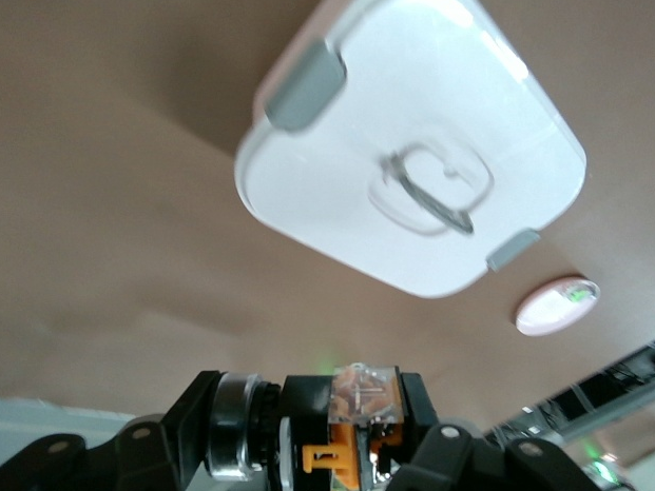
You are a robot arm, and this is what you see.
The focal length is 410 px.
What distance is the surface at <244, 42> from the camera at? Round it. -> Maybe 40 cm.
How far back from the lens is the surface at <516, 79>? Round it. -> 32 cm.
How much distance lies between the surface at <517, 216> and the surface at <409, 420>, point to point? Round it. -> Close to 36 cm.
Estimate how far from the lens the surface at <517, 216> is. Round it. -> About 43 cm from the camera.
